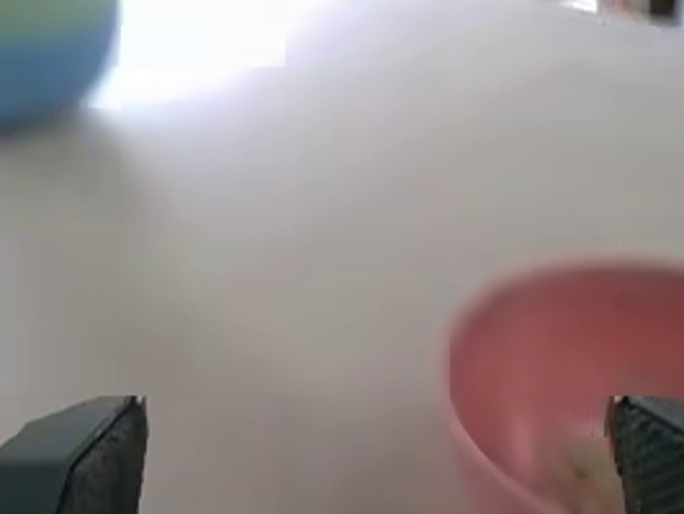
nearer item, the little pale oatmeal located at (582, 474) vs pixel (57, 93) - The little pale oatmeal located at (582, 474).
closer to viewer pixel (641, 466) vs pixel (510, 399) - Pixel (641, 466).
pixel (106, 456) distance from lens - 8 centimeters.
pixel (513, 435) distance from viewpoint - 30 centimeters.
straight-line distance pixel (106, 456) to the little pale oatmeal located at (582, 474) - 23 centimeters.
